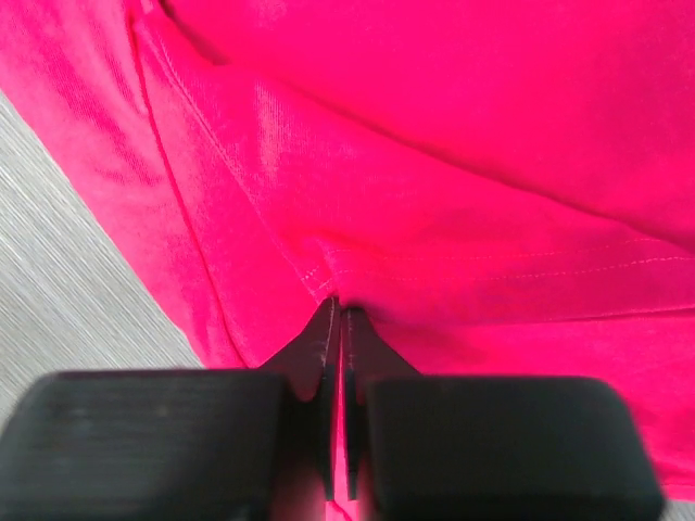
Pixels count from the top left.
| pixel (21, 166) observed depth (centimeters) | 18 |
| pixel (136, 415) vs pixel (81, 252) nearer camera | pixel (136, 415) |
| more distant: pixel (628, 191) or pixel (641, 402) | pixel (641, 402) |
